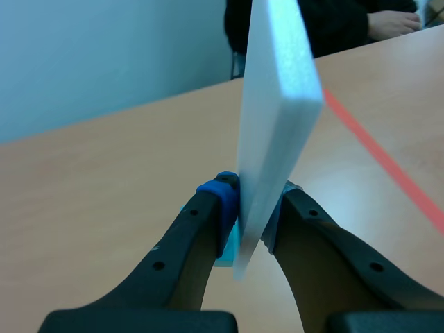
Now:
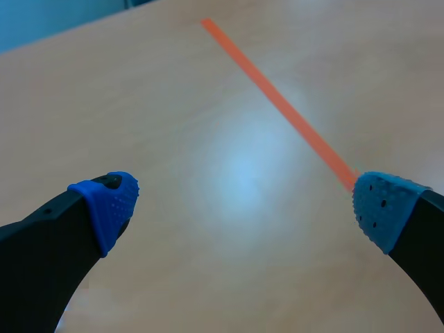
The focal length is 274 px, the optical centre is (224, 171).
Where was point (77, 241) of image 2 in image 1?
on the gripper
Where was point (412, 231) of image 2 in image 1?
on the gripper
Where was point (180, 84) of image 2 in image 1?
[303, 151]
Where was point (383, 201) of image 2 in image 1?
on the gripper
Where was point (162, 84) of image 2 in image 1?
hidden
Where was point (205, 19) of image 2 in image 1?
[332, 89]
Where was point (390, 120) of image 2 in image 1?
out of view
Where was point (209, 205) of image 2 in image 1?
hidden
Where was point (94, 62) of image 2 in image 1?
[222, 118]
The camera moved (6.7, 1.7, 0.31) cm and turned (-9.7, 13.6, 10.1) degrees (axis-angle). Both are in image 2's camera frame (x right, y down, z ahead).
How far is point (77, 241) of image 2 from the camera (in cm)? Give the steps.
In image 1: it moves with the camera, so can't triangulate
Depth by eye ~ 8.2 cm
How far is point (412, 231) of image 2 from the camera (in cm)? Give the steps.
In image 1: it moves with the camera, so can't triangulate
Depth by eye ~ 8.3 cm
